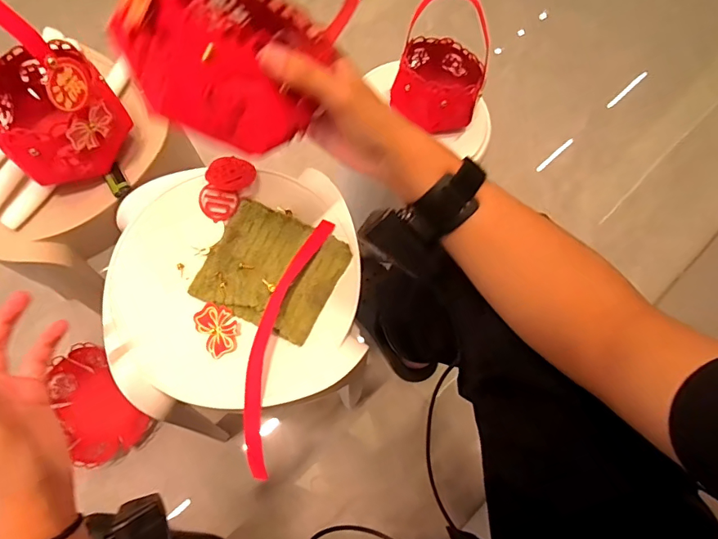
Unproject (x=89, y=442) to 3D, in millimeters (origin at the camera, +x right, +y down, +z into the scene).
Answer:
(-466, 299, 755)

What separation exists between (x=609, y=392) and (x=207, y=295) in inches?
13.61

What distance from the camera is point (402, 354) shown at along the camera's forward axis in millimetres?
821

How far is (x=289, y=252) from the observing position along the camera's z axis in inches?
18.17

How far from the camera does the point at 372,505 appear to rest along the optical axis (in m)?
0.817

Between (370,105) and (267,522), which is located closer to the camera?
(370,105)

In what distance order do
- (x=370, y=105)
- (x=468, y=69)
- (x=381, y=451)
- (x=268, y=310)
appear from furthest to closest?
(x=381, y=451)
(x=468, y=69)
(x=268, y=310)
(x=370, y=105)

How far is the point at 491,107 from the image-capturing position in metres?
1.170

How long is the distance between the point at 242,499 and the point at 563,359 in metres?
0.633

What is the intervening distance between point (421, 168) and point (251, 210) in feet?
0.661

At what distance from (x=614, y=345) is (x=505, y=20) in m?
1.048

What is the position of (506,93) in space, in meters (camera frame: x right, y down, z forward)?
(0.363, -0.437, 1.156)

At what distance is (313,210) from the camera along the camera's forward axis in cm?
47.9

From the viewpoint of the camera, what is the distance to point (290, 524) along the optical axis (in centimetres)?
77.4

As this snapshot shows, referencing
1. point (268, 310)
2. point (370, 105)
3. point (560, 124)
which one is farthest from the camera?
point (560, 124)

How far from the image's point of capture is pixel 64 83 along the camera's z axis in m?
0.354

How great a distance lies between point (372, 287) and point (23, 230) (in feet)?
1.716

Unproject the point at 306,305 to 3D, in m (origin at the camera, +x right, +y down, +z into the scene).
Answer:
(-0.052, 0.035, 0.440)

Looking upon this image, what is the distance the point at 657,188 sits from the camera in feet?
3.358

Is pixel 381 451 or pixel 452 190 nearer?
pixel 452 190

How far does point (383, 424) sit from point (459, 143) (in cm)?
52.1

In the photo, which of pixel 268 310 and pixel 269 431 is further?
pixel 269 431

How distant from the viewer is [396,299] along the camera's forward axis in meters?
0.791
